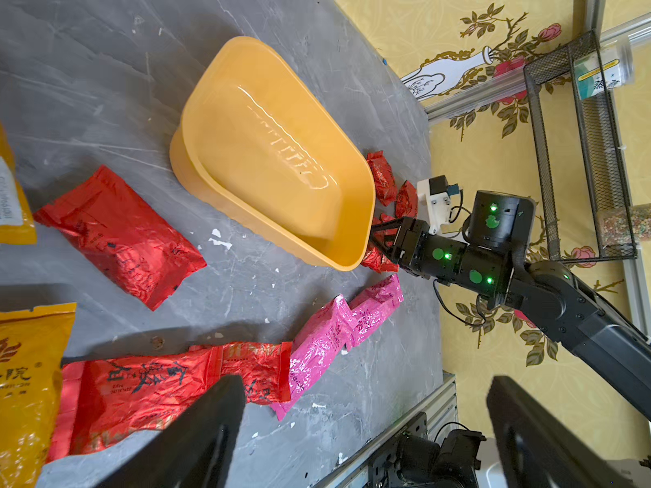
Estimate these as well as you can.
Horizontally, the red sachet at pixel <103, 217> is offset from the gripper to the left.
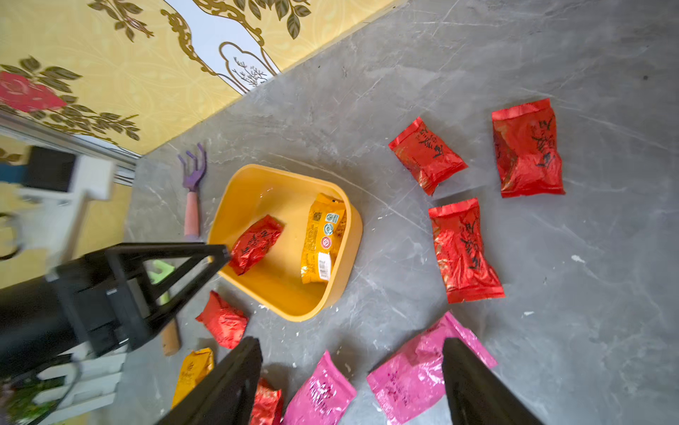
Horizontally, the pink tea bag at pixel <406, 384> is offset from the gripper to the right.
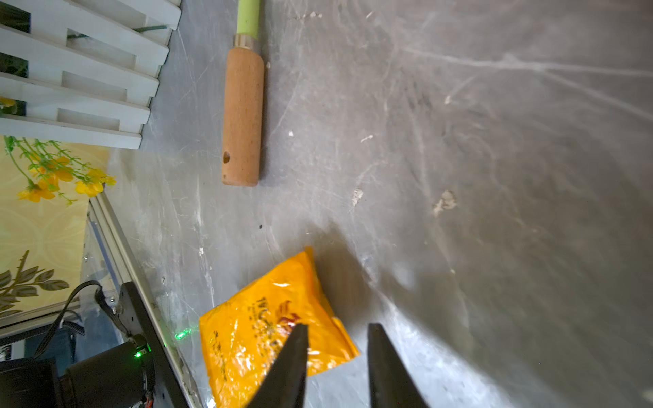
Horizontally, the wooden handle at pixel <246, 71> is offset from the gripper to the left.
